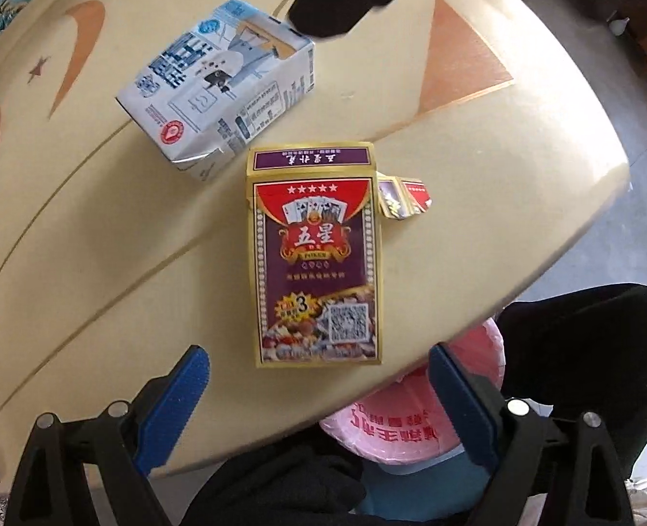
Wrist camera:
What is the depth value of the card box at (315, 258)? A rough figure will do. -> roughly 12 cm
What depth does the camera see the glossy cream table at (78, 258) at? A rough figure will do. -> roughly 13 cm
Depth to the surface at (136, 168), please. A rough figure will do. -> roughly 14 cm
